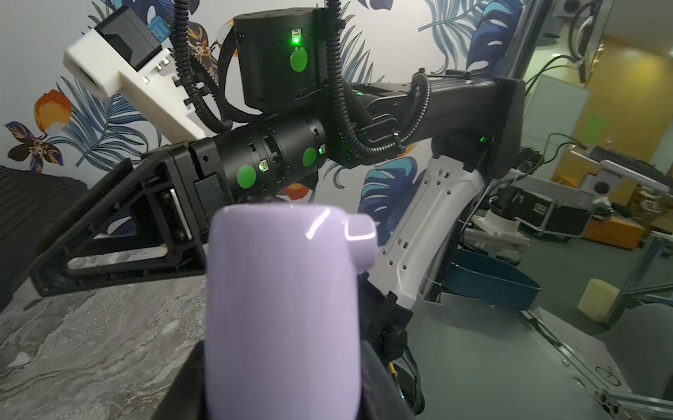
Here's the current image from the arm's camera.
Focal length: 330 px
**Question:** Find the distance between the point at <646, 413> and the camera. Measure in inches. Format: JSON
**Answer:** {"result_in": 26.3}

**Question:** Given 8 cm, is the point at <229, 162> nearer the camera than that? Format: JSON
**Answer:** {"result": false}

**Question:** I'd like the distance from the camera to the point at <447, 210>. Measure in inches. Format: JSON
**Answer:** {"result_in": 17.5}

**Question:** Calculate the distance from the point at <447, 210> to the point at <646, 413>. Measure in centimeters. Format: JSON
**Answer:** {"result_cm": 52.2}

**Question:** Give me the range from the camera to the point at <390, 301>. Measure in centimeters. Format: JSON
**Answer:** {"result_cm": 45.2}

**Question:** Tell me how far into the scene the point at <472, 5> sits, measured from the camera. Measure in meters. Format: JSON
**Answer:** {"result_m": 0.634}

